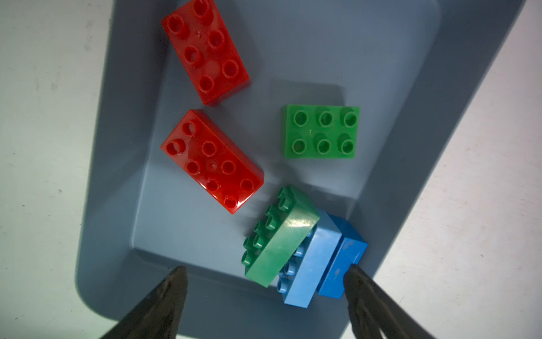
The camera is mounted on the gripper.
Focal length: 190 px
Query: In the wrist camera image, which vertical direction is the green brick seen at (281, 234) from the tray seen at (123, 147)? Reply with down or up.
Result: down
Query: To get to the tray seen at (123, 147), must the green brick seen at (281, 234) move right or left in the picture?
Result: left
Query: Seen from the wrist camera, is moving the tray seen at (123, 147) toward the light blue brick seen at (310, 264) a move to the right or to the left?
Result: right
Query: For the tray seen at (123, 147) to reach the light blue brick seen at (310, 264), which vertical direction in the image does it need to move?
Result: down
